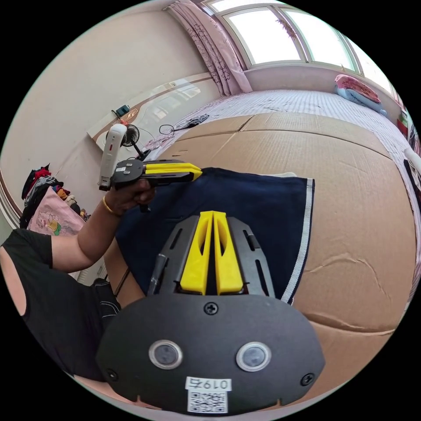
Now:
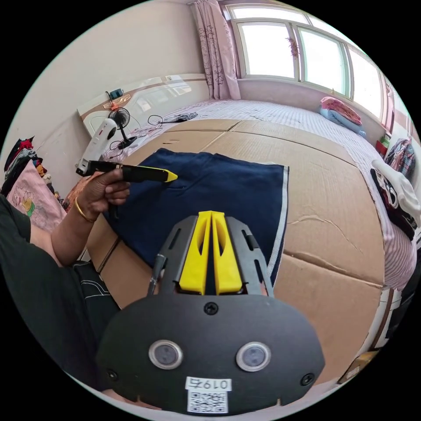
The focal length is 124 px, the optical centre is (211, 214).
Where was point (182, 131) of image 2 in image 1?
[191, 138]
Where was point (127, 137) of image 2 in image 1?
[142, 151]
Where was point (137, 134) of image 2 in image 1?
[151, 147]
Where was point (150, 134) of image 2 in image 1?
[163, 145]
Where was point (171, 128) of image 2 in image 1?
[182, 136]
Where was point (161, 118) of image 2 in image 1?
[172, 126]
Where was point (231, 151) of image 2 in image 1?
[241, 158]
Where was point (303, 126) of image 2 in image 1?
[325, 111]
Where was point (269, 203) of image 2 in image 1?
[282, 245]
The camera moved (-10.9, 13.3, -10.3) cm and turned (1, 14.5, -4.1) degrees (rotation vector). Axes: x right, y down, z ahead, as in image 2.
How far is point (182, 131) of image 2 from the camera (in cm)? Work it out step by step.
Same point in image 1: (191, 138)
Lens distortion: too large to triangulate
Depth by eye ≈ 118.1 cm
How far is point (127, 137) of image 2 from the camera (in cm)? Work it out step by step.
Same point in image 1: (142, 151)
Lens distortion: too large to triangulate
Depth by eye ≈ 155.8 cm
